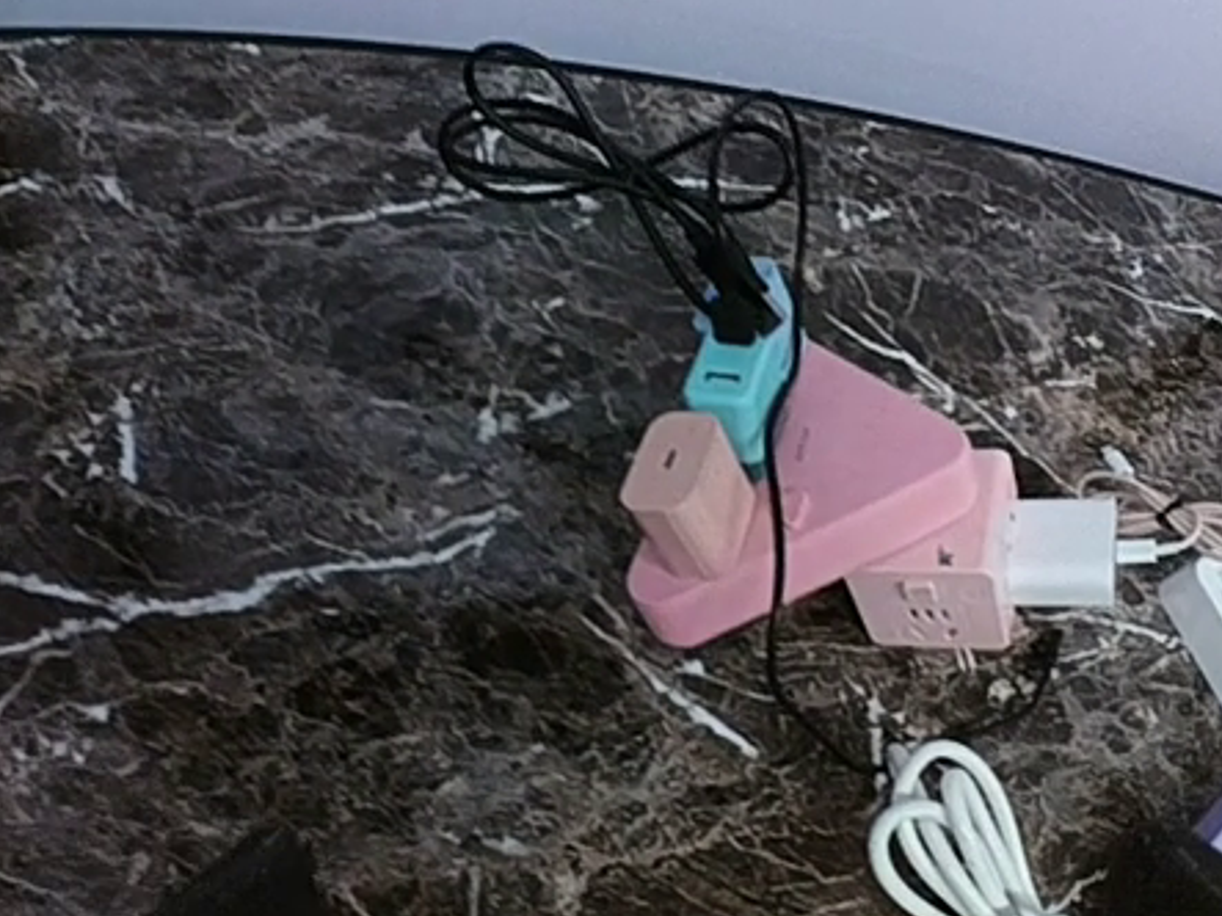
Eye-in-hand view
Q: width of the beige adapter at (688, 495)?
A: 4.5 centimeters
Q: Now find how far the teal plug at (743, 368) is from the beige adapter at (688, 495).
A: 5.4 centimeters
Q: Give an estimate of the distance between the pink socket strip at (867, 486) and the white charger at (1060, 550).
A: 8.5 centimeters
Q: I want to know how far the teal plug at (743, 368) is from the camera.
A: 33.0 centimeters
